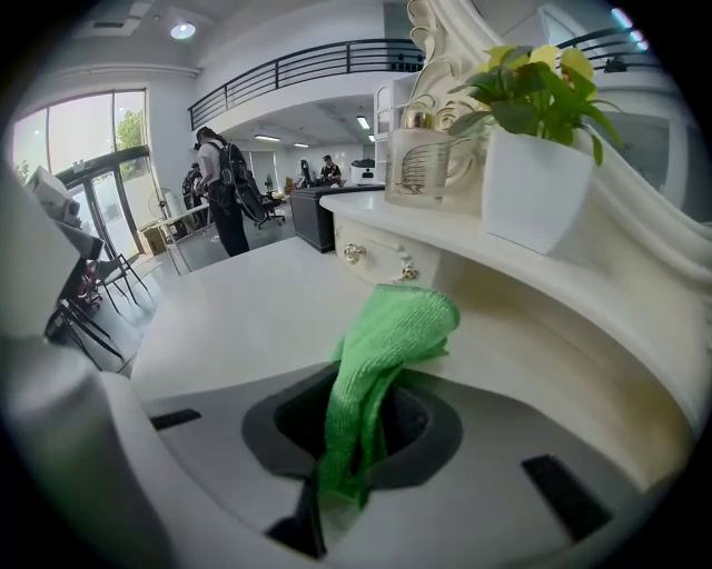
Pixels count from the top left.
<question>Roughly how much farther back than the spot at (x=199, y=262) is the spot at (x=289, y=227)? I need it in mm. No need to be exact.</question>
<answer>994 millimetres</answer>
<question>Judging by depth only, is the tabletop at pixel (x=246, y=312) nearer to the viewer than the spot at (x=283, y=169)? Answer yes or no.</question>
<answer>Yes</answer>
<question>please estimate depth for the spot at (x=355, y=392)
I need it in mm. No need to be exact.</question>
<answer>73 millimetres</answer>
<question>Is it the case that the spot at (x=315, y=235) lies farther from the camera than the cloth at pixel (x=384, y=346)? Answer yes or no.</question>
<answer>Yes</answer>
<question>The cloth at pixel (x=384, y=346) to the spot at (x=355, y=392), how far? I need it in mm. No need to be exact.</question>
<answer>27 millimetres</answer>
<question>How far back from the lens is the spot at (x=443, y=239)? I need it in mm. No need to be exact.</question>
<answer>102 millimetres</answer>
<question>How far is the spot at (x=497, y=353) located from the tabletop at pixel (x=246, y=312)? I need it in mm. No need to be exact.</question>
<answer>254 millimetres</answer>
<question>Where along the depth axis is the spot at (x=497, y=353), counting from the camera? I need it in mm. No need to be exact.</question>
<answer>117 millimetres</answer>
